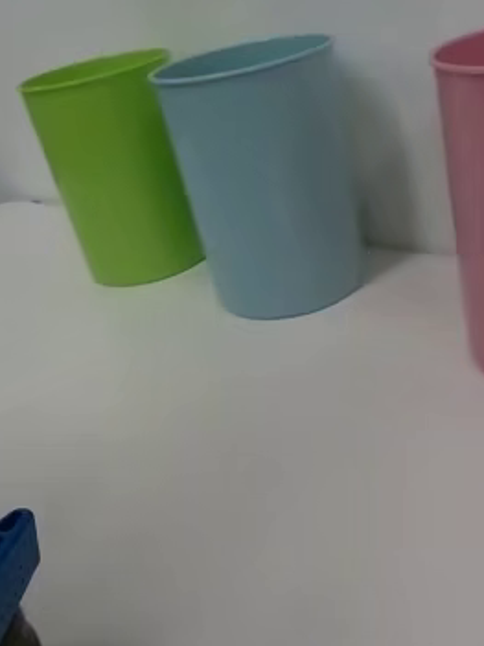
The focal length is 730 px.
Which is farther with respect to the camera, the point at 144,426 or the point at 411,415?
the point at 144,426

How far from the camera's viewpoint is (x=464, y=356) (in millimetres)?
543

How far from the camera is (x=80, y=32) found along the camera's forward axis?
3.009 ft

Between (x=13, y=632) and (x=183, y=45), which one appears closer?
(x=13, y=632)

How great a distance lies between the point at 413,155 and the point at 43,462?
1.396 feet

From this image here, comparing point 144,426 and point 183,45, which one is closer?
point 144,426

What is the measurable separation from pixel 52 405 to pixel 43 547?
0.573ft

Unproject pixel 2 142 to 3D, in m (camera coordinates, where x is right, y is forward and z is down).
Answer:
(-0.379, 1.182, -0.288)

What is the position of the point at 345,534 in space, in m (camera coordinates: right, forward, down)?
(0.060, 0.414, 0.122)

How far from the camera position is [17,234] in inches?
42.55

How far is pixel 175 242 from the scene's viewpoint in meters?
0.799

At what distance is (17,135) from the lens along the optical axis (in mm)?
1141

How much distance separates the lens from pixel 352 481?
452 millimetres

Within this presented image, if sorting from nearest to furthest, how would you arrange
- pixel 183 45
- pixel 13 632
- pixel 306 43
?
pixel 13 632, pixel 306 43, pixel 183 45

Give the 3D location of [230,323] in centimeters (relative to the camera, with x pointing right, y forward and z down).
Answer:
(-0.9, 67.8, 0.0)

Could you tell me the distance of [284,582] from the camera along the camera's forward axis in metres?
0.395

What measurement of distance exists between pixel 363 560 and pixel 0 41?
93.0cm

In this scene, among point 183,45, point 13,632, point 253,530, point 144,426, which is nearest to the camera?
point 13,632

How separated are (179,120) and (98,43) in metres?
0.372

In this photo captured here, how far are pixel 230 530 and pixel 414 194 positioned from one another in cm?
40.0

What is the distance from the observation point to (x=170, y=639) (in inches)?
14.93

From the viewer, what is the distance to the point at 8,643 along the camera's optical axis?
317 mm

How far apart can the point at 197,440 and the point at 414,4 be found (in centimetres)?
40.6
